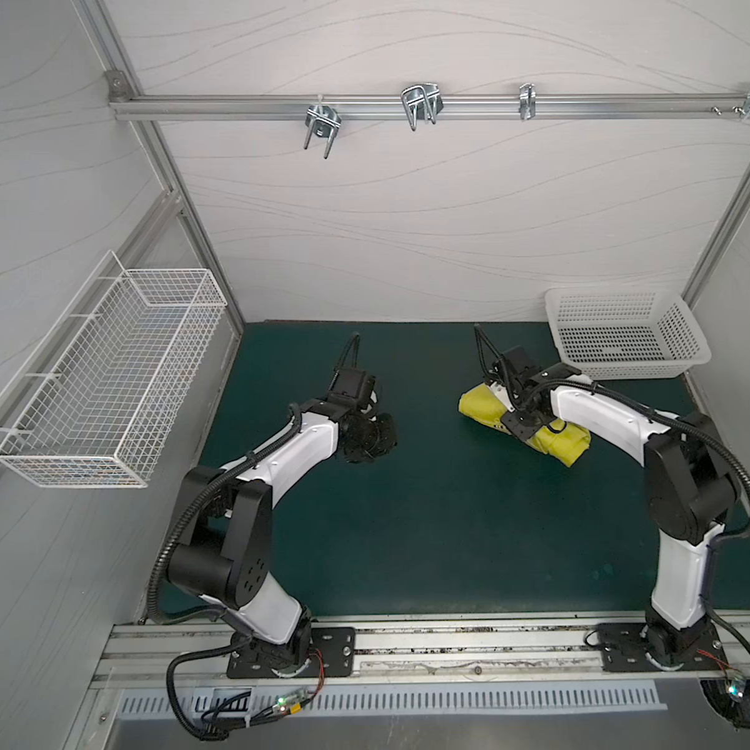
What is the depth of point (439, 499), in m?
0.930
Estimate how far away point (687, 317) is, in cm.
112.5
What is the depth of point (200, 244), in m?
1.028
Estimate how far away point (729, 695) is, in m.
0.733
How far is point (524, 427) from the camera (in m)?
0.865
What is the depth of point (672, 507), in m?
0.517
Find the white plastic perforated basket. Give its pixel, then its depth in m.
(636, 332), 1.221 m
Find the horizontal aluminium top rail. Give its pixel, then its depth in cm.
(402, 107), 68.5 cm
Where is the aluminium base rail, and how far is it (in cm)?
(400, 647), 76.4 cm
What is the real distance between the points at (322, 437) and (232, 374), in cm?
65.1
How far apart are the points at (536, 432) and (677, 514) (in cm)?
37.1
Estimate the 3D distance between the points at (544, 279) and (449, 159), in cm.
40.7
